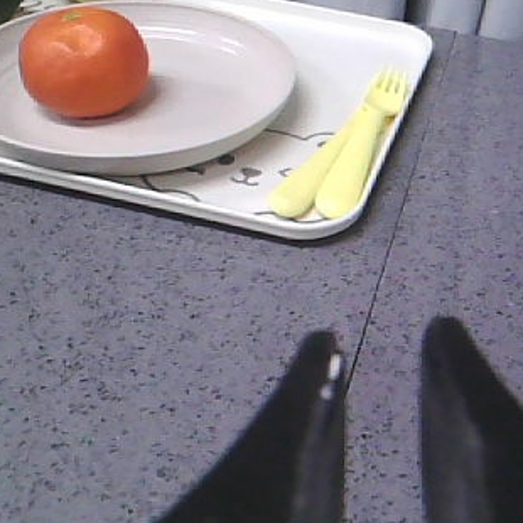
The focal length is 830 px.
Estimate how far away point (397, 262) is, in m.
0.419
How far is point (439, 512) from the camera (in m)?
0.098
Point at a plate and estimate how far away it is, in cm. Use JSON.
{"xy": [221, 73], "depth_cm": 55.9}
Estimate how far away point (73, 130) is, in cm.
48.4
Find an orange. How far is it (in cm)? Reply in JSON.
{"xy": [83, 56], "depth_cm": 46.0}
